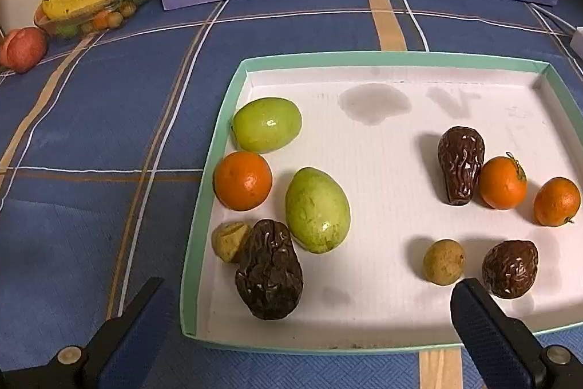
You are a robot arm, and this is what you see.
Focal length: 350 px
Is the pixel column number of the small round brown fruit at (x=444, y=261) higher than that of the image's centre column?
[A] yes [B] no
Answer: [A]
To centre the small round brown fruit at (x=444, y=261) in view, should the wrist camera pan right or left?
[A] left [B] right
Answer: [B]
